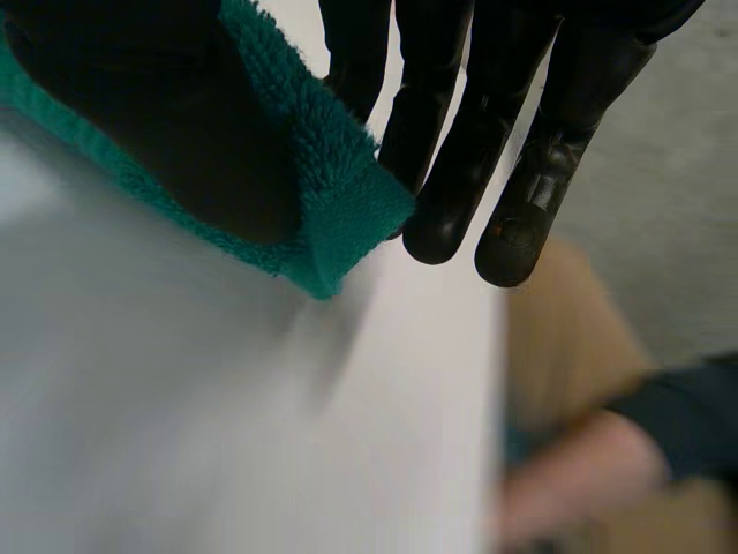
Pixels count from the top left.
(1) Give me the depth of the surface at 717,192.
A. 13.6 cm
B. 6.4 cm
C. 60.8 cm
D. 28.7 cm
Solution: C. 60.8 cm
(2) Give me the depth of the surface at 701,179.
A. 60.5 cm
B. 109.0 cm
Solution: A. 60.5 cm
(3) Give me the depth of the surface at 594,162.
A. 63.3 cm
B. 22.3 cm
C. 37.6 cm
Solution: A. 63.3 cm
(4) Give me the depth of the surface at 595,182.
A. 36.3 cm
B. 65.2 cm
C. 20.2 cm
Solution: B. 65.2 cm
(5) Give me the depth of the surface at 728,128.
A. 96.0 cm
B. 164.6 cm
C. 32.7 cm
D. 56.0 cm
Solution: D. 56.0 cm
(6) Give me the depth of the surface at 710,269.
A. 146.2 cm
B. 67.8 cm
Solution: B. 67.8 cm
